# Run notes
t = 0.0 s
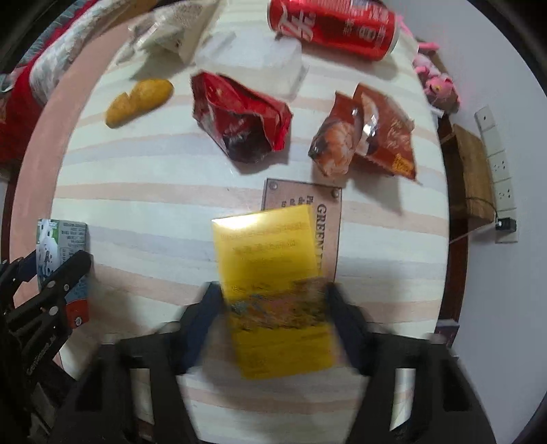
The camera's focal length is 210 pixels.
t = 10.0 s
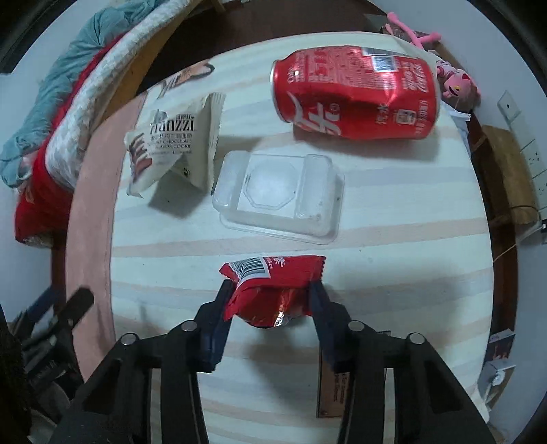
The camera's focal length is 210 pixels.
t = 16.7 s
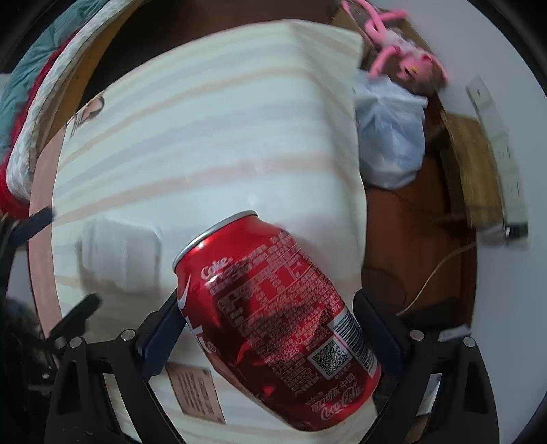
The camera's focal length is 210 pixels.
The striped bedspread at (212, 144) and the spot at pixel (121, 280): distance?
Approximately 5.7 inches.
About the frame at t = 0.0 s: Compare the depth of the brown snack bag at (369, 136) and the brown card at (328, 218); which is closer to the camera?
The brown snack bag.
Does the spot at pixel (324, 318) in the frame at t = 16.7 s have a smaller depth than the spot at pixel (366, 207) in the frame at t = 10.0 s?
Yes.
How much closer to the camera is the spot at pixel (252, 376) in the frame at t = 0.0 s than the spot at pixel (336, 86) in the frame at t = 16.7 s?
2.4 inches.
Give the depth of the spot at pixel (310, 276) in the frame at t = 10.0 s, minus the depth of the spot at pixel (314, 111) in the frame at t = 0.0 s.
-0.8 inches.
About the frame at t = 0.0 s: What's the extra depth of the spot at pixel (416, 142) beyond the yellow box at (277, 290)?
Approximately 0.9 inches.
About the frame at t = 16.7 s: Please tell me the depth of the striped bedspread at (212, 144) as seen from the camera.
Approximately 5.7 inches.
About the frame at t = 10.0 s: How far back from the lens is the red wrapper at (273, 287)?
Approximately 4.2 inches.
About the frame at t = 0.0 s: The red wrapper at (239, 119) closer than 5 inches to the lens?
Yes.
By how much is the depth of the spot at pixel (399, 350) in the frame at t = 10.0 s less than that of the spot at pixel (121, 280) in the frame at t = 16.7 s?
3.7 inches.
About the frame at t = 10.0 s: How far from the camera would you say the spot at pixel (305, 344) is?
Approximately 5.1 inches.
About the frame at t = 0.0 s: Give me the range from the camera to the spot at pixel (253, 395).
Approximately 4.8 inches.
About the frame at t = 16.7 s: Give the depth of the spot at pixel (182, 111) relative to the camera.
Approximately 6.0 inches.
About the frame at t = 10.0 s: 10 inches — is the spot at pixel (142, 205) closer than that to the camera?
Yes.
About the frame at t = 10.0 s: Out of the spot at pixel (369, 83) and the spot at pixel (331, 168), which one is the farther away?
The spot at pixel (331, 168).
